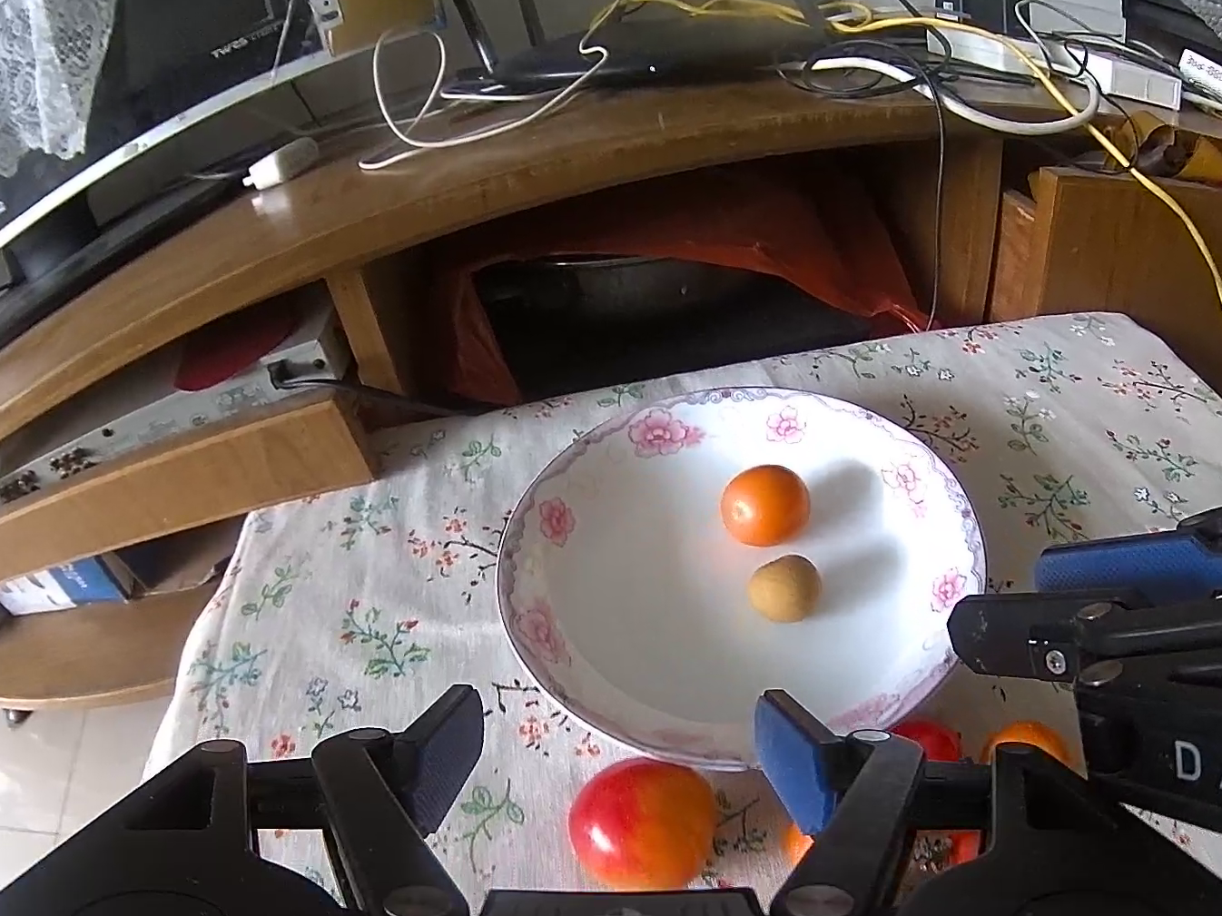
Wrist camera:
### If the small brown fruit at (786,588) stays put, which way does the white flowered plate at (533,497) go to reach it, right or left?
right

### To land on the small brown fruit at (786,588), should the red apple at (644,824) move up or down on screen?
up

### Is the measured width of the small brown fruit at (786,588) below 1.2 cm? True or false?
false

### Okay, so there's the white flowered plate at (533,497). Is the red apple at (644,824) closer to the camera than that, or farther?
closer

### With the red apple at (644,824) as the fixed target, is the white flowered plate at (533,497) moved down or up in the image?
down

